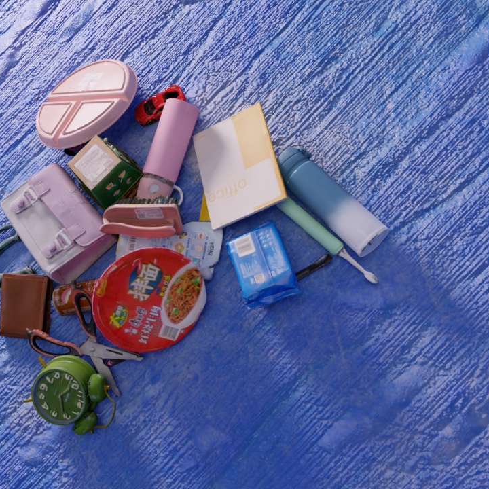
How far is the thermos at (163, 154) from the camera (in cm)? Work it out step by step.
Opposite edges: (184, 101), (151, 198)
Physical size parallel to the image plane: about 19.0 cm
Size in pixels = sqrt((184 - 151)^2 + (198 - 101)^2) = 102 px
Focal length: about 620 px
Distance = focal length * physical size / size in pixels = 620 * 19.0 / 102 = 115.5 cm
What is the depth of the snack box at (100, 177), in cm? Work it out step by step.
Opposite edges: (84, 145), (134, 195)
Physical size parallel to the image plane: about 13.2 cm
Size in pixels = sqrt((134 - 84)^2 + (195 - 145)^2) = 71 px
Distance = focal length * physical size / size in pixels = 620 * 13.2 / 71 = 115.3 cm
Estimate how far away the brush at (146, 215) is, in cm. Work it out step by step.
Opposite edges: (102, 218), (181, 218)
Physical size parallel to the image plane: about 13.9 cm
Size in pixels = 181 - 102 = 79 px
Distance = focal length * physical size / size in pixels = 620 * 13.9 / 79 = 109.1 cm
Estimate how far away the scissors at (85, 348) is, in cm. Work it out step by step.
Opposite edges: (75, 287), (138, 360)
Physical size parallel to the image plane: about 17.0 cm
Size in pixels = sqrt((138 - 75)^2 + (360 - 287)^2) = 96 px
Distance = focal length * physical size / size in pixels = 620 * 17.0 / 96 = 109.8 cm
